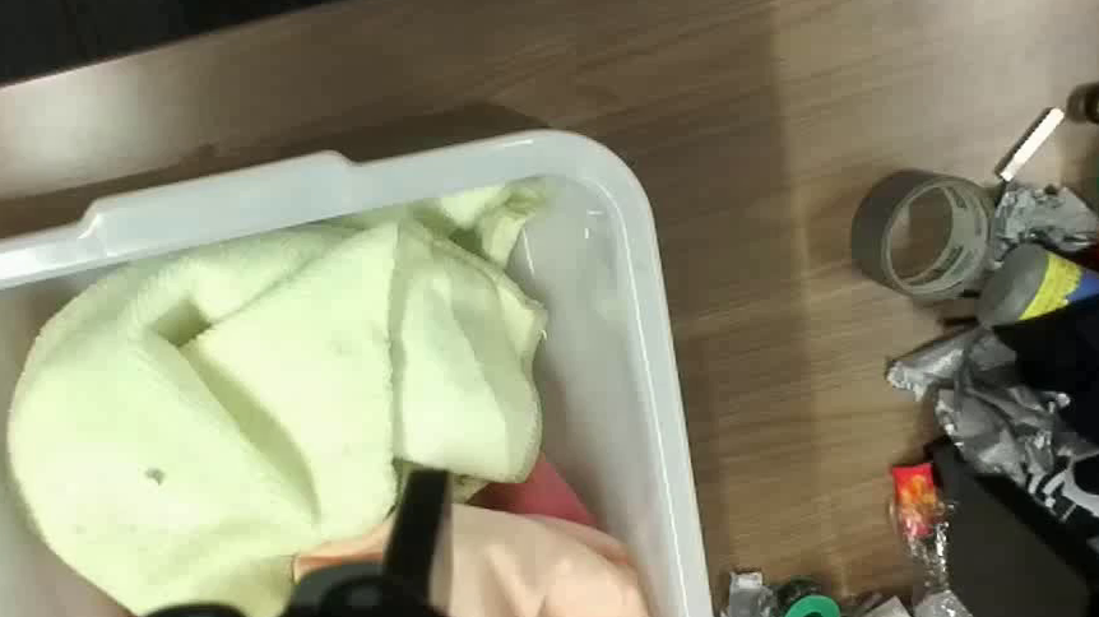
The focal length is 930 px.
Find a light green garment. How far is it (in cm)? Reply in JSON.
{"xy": [270, 411], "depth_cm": 33.8}
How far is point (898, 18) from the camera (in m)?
0.65
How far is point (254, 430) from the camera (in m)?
0.34
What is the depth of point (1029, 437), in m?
0.72
